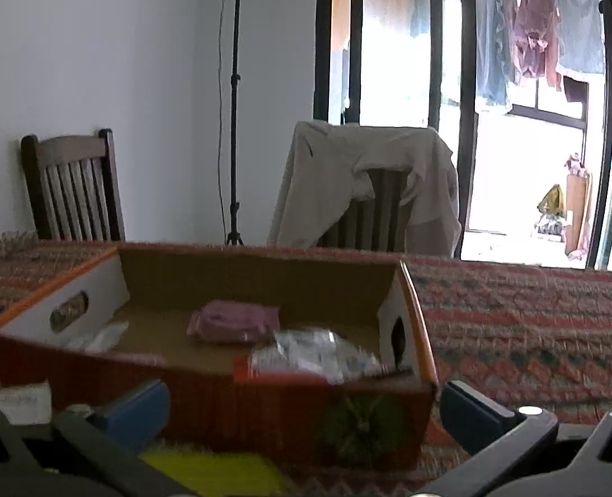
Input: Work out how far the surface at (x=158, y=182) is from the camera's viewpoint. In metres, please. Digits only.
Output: 1.62
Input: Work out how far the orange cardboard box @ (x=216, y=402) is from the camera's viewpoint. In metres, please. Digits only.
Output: 0.23
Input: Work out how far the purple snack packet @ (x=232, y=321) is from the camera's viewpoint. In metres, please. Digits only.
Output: 0.39
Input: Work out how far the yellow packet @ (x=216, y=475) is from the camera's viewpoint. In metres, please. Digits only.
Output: 0.19
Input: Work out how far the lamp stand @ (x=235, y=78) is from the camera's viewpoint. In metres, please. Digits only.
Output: 1.65
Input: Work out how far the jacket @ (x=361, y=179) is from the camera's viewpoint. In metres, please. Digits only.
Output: 1.19
